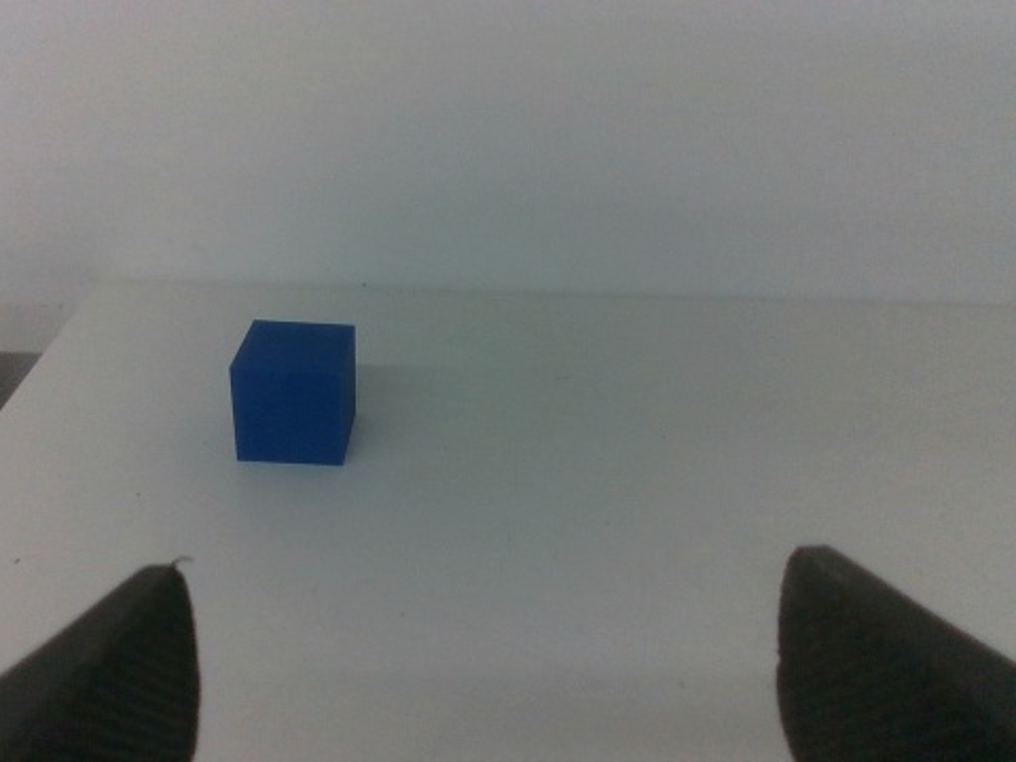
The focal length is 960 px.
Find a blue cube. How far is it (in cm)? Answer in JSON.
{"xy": [293, 369], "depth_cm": 43.2}
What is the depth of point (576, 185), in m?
0.608
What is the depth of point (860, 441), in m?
0.491
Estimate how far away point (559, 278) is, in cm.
64.1
